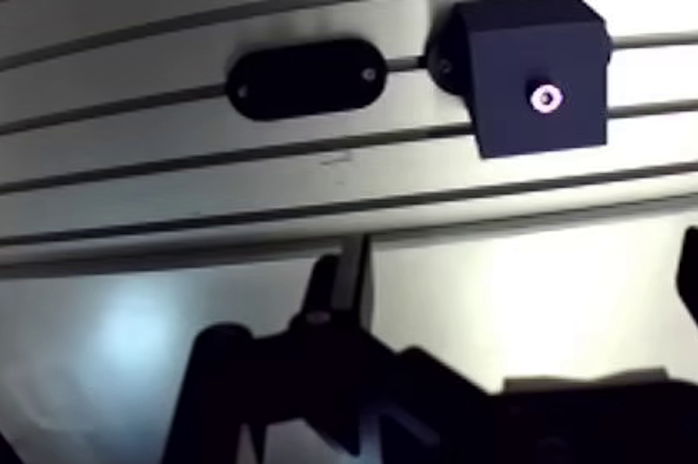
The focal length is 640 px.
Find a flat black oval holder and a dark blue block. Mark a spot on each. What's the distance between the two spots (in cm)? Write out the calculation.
Flat black oval holder: at (309, 82), depth ≈ 39.1 cm
Dark blue block: at (530, 72), depth ≈ 33.4 cm
Offset across the image ≈ 12.7 cm
Depth offset = 39.1 − 33.4 = 5.7 cm
Straight-line distance = √(offset across the image² + depth offset²) = √(12.7² + 5.7²) = 13.9 cm
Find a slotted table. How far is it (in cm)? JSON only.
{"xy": [132, 5], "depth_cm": 37.9}
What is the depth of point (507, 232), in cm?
45.7
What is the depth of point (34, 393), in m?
0.537
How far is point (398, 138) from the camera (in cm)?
43.3
